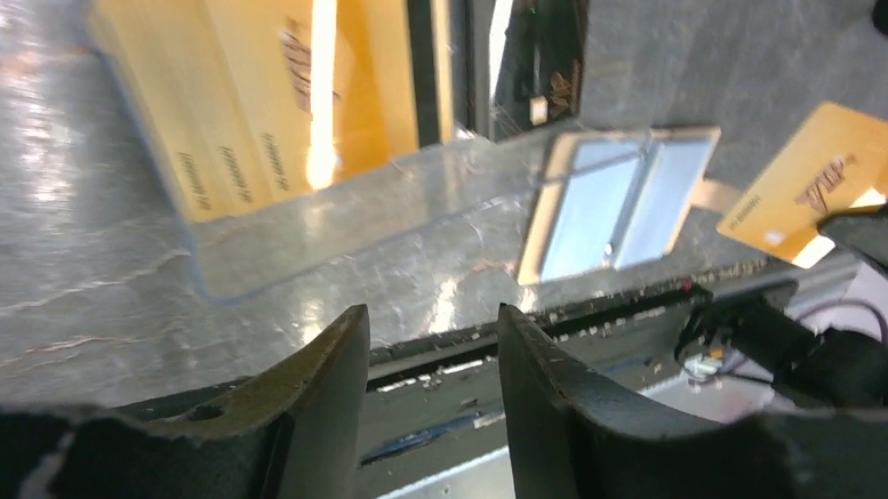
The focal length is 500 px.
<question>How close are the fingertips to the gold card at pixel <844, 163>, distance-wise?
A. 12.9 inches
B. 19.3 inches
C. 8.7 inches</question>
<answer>C. 8.7 inches</answer>
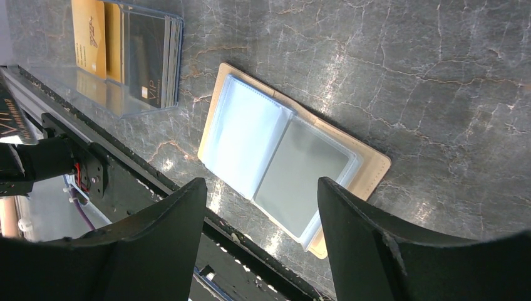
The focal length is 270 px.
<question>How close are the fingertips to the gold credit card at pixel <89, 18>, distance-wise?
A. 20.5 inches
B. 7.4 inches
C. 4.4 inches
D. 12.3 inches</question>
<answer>D. 12.3 inches</answer>
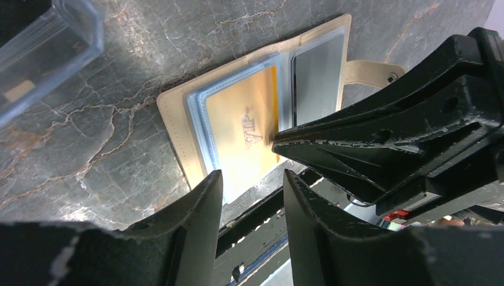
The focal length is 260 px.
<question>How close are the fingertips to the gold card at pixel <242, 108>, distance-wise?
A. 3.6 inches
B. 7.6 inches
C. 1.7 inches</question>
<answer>C. 1.7 inches</answer>
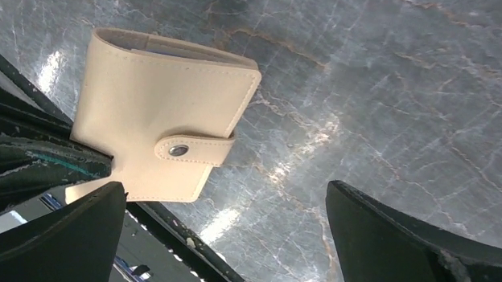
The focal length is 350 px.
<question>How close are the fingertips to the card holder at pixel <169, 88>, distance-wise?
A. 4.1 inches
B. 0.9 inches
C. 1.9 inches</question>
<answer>C. 1.9 inches</answer>
